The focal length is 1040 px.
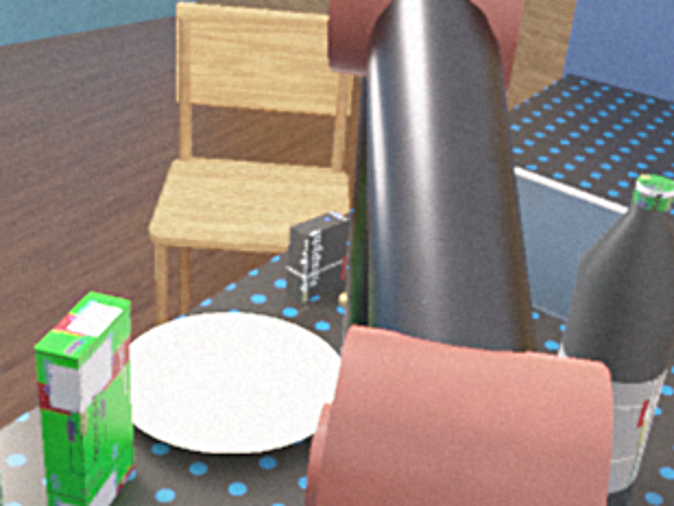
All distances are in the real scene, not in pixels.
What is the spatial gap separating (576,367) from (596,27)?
165.7cm

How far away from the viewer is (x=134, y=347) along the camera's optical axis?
104.1cm

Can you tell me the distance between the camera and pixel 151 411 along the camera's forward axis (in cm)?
97.6

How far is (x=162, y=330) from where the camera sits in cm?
107.2

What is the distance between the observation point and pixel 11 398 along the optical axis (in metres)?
2.474

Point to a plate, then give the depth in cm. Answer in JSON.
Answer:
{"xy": [230, 382], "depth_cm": 103.5}

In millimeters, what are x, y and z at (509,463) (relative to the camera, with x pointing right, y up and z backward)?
(58, -71, -346)

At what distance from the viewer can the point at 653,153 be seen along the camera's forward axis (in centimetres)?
165.9

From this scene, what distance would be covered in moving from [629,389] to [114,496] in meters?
0.438

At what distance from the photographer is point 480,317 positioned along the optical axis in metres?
0.391

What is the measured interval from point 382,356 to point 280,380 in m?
0.684

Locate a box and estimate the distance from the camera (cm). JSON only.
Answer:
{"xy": [317, 256], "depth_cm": 116.7}

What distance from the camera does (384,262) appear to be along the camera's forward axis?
16.67 inches

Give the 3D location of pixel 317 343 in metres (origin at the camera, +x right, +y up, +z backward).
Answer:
(-0.020, -0.093, -1.073)

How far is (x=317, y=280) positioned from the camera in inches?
46.65

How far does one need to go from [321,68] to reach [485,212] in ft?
6.955
